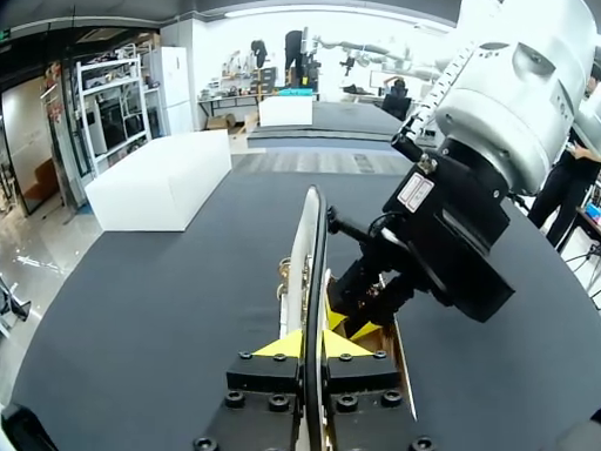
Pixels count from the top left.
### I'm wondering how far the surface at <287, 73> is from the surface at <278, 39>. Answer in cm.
100.7 centimetres

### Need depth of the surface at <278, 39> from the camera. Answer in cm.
428.8 centimetres

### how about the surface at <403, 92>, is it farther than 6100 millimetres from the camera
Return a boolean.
False

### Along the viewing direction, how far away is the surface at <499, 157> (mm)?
113 millimetres

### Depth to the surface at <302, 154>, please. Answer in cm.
94.4 centimetres

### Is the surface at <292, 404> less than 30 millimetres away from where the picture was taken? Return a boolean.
False

